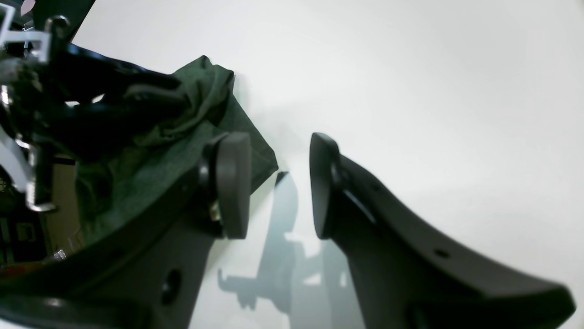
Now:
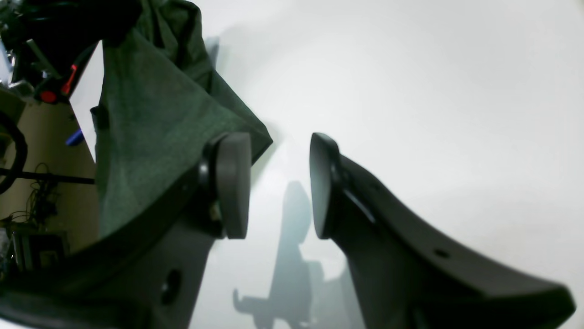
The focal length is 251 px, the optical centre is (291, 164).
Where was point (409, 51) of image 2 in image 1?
[440, 96]
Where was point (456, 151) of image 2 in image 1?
[480, 215]
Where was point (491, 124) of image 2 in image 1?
[519, 192]
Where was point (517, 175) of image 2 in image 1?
[539, 251]
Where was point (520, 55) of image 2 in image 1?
[559, 123]
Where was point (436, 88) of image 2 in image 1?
[465, 143]
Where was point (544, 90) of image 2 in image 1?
[579, 166]
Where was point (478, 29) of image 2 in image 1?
[517, 85]
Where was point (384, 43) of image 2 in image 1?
[413, 81]
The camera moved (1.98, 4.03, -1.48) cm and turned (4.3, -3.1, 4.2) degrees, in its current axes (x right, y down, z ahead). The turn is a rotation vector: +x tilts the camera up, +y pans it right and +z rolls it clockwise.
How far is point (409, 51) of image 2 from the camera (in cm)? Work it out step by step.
Same point in image 1: (440, 96)
Lens distortion: small
Without the rotation = (440, 96) rotated by (-4.3, 3.1, -4.2) degrees = (451, 103)
Parallax in y = 103 − 51 = 52 px
Pixels from centre = 103 − 164 = -61 px
Depth = (focal length × move down − pixels from centre × move ahead) / parallax = (251 × 4.03 − (-61) × (-1.48)) / 52 = (1011.53 − 90.28) / 52 = 921.25 / 52 = 17.7 cm
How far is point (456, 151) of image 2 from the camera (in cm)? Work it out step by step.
Same point in image 1: (480, 215)
Lens distortion: small
Without the rotation = (480, 215) rotated by (-4.3, 3.1, -4.2) degrees = (510, 222)
Parallax in y = 222 − 151 = 71 px
Pixels from centre = 222 − 164 = 58 px
Depth = (focal length × move down − pixels from centre × move ahead) / parallax = (251 × 4.03 − 58 × (-1.48)) / 71 = (1011.53 − (-85.84)) / 71 = 1097.37 / 71 = 15.5 cm
